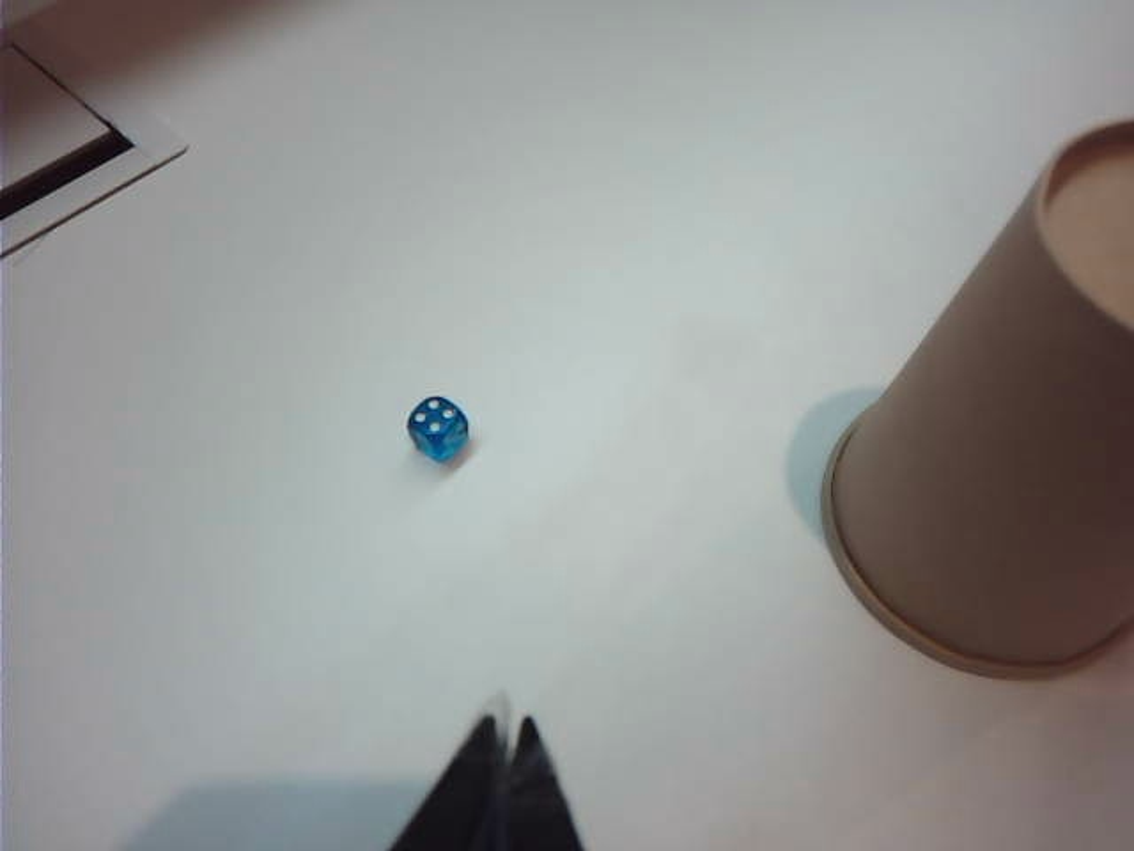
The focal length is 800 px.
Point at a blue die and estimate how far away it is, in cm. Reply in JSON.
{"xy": [438, 424], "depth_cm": 20.0}
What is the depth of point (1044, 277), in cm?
11.8
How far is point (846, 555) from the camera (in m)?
0.189
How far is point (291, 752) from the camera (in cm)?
17.0
